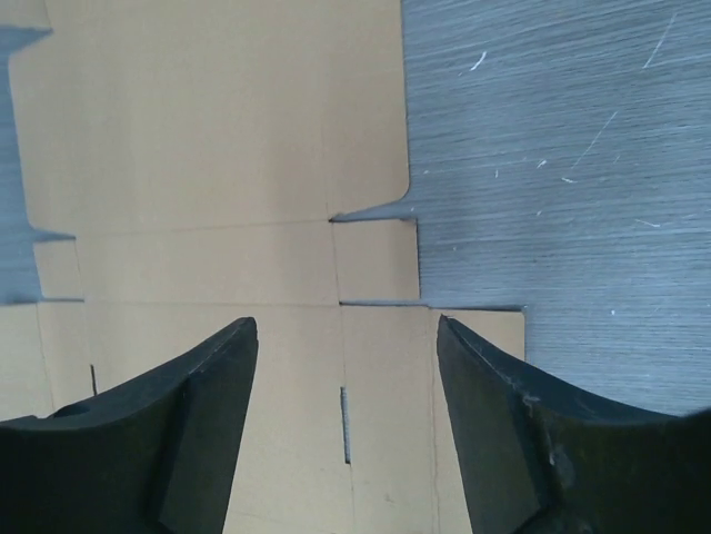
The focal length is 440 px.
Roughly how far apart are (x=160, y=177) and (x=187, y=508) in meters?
0.318

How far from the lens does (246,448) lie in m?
0.353

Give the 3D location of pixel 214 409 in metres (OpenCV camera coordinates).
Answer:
(-0.033, 0.033, 0.105)

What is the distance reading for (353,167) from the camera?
295 millimetres

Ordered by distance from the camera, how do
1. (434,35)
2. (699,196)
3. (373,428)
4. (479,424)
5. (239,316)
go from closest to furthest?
(479,424), (699,196), (434,35), (373,428), (239,316)

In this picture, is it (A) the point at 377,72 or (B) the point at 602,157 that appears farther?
(A) the point at 377,72

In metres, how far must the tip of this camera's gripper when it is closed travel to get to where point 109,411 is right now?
0.086

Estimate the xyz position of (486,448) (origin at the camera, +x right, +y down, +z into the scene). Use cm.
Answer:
(3.0, 3.9, 9.7)

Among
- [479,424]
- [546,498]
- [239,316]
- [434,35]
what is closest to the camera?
[546,498]

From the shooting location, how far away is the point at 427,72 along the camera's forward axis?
0.272 m

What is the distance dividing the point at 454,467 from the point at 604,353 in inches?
4.80

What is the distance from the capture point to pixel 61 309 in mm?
414

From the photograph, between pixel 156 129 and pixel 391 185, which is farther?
pixel 156 129

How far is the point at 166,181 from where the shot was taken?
1.156ft

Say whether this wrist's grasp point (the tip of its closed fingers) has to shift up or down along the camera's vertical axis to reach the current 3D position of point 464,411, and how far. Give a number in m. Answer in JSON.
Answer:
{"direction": "down", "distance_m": 0.019}

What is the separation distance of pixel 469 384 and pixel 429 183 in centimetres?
19.1

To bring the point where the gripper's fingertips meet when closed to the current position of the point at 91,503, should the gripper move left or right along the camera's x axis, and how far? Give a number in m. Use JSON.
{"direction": "left", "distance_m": 0.034}

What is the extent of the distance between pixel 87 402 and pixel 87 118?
0.381 meters

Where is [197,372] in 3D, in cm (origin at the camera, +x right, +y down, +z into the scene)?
(-3.4, 2.2, 9.6)

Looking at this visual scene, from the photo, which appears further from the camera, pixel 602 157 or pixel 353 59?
pixel 353 59

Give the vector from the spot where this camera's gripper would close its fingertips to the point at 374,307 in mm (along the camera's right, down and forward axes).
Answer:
(20, 7, 152)

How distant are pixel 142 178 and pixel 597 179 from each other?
33.4 cm

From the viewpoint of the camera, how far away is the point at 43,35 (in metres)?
0.382

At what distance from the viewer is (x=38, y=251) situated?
0.416 m

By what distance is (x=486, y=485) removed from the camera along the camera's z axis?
9.7cm

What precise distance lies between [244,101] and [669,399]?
1.095 feet

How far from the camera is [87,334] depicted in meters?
0.405
